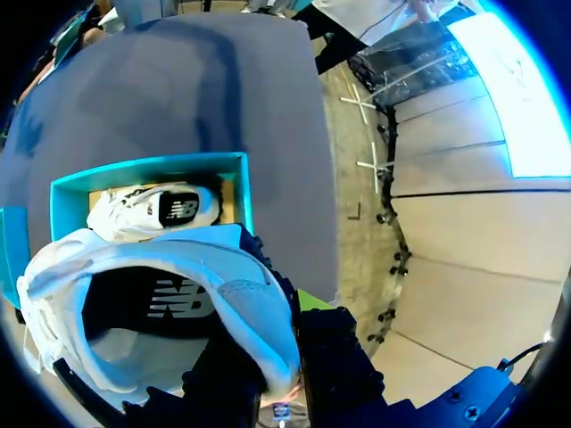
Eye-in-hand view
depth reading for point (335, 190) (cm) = 45.3
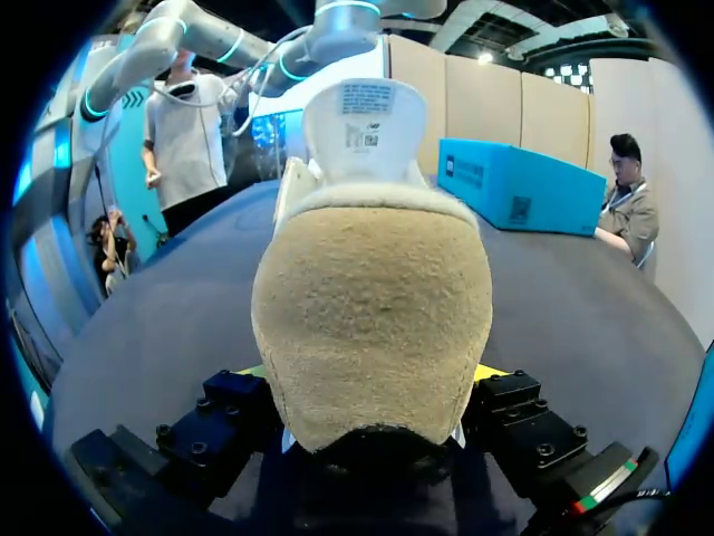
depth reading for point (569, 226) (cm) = 34.0
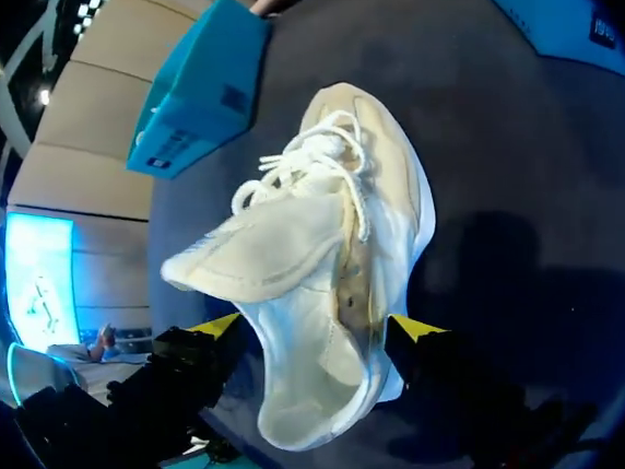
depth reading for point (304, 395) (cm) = 12.9
